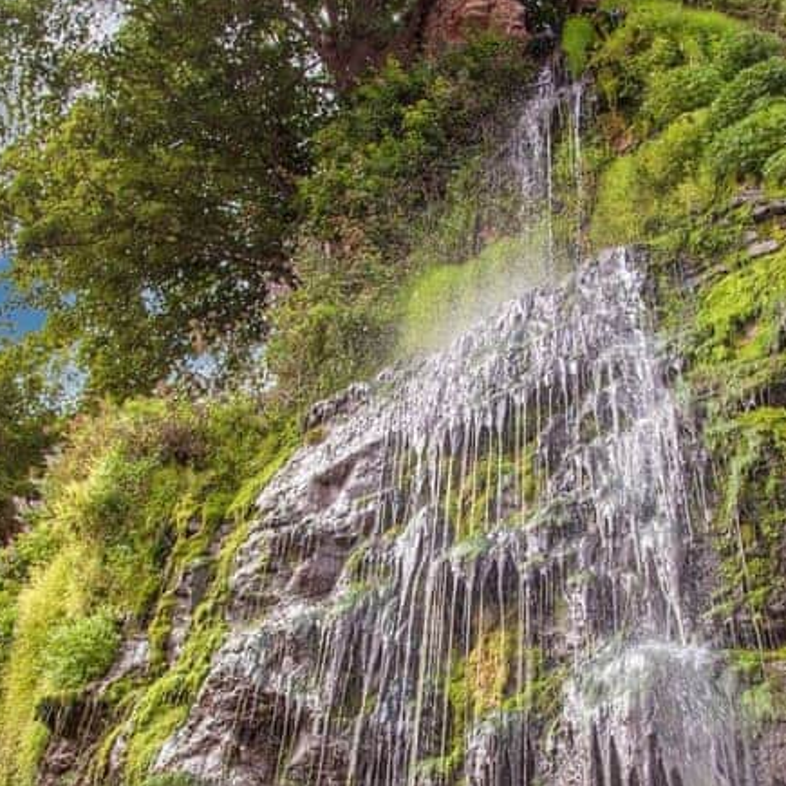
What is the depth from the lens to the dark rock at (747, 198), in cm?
729.7
